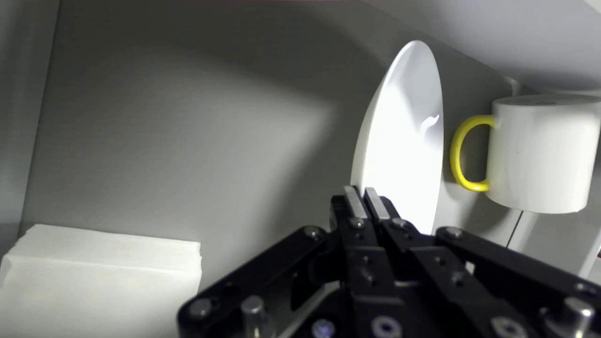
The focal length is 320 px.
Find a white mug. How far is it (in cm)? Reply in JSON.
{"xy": [545, 126], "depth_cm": 26.2}
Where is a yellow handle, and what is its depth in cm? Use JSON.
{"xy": [479, 120], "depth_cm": 30.5}
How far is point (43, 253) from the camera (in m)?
0.191
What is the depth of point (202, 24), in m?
0.220
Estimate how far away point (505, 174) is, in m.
0.295
